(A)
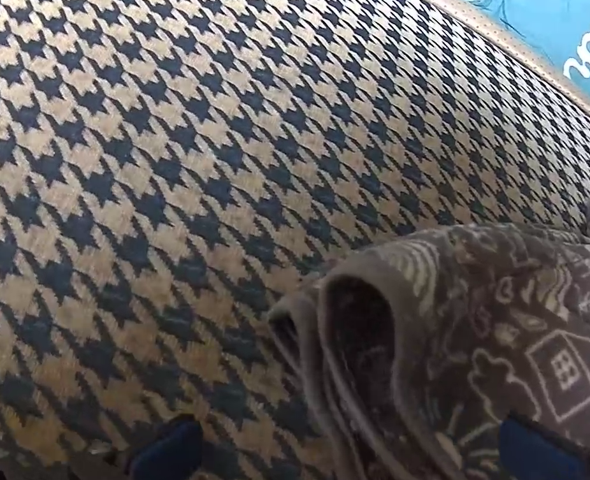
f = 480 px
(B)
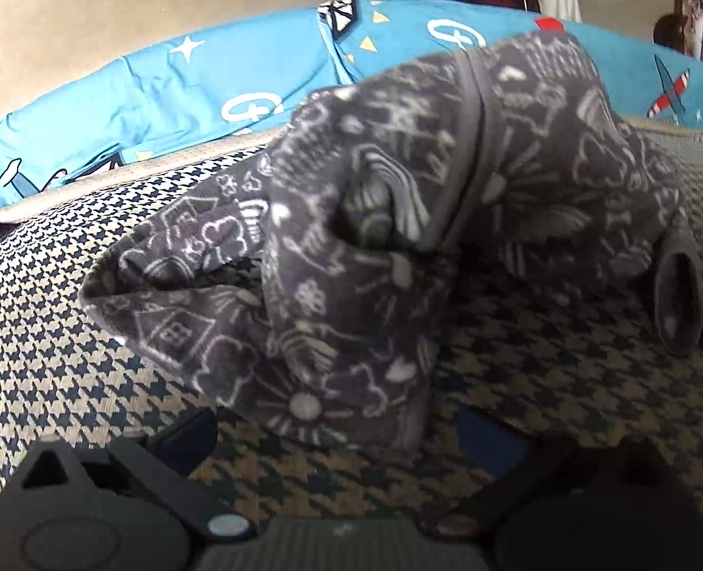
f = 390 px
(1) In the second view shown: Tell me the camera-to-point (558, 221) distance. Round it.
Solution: 0.17 m
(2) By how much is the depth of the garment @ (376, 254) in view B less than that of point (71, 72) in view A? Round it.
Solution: 0.06 m
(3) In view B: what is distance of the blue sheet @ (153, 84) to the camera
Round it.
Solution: 0.43 m
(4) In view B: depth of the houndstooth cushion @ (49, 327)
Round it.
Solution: 0.26 m
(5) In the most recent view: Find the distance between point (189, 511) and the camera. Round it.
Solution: 0.06 m
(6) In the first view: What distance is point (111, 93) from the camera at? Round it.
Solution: 0.22 m
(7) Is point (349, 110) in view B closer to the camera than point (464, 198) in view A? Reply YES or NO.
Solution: YES
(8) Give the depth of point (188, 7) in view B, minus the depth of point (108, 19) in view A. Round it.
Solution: 0.63 m
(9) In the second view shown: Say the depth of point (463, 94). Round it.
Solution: 0.15 m
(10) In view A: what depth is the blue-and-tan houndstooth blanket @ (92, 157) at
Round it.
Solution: 0.20 m
